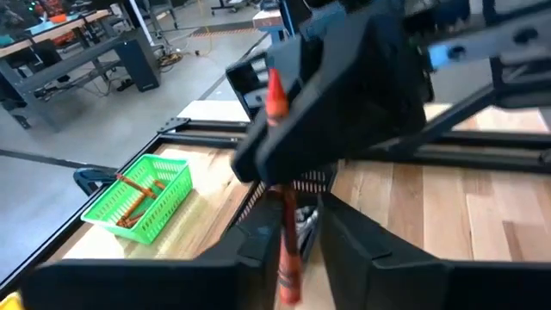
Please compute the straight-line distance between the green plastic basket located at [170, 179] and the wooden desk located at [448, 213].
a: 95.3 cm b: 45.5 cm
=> b
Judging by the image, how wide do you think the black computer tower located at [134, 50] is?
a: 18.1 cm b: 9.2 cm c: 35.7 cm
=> c
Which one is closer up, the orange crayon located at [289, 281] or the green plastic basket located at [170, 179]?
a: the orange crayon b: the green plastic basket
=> a
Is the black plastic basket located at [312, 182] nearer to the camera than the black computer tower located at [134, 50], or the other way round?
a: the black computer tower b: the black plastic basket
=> b
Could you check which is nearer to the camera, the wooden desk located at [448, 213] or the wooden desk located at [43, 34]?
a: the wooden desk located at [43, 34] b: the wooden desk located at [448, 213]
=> b
